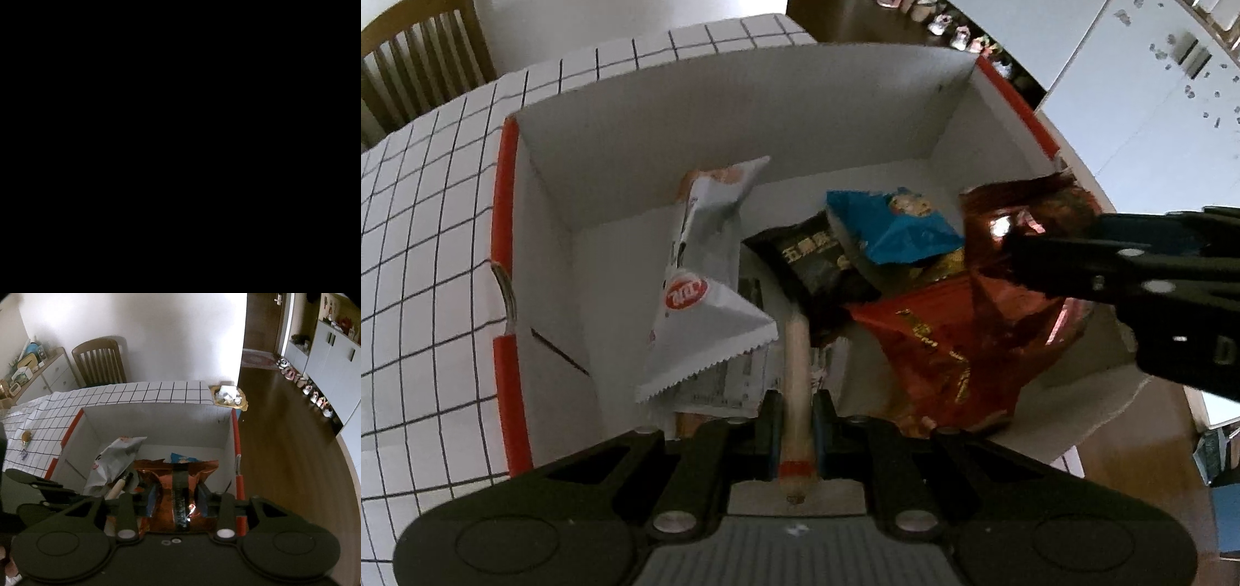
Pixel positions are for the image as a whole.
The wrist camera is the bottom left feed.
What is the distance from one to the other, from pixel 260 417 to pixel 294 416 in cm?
42.8

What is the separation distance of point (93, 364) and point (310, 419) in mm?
2093

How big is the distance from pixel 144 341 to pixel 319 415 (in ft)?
6.312

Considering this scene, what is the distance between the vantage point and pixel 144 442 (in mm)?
342

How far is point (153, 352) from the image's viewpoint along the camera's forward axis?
3.283ft

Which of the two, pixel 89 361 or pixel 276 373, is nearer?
pixel 89 361

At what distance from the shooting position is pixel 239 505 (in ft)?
0.289

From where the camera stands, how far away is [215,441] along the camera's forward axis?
1.023ft

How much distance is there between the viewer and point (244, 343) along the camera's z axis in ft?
7.066

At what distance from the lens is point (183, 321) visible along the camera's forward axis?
2.666ft

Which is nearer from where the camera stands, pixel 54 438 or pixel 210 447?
pixel 210 447

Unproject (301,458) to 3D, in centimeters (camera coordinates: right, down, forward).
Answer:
(102.4, 9.1, 111.1)

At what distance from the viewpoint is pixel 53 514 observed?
0.107 meters

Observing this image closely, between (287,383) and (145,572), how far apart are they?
7.856 feet

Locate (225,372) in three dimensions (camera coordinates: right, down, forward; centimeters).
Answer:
(34.9, -54.0, 109.7)

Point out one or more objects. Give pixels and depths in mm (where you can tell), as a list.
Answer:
- grey cabinets (334, 361)
- grid-patterned tablecloth (158, 392): 456 mm
- sideboard (45, 376): 792 mm
- wooden chair (100, 361): 1005 mm
- foil bag (167, 484): 132 mm

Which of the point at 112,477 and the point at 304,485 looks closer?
the point at 112,477

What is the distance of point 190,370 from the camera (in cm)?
110.7
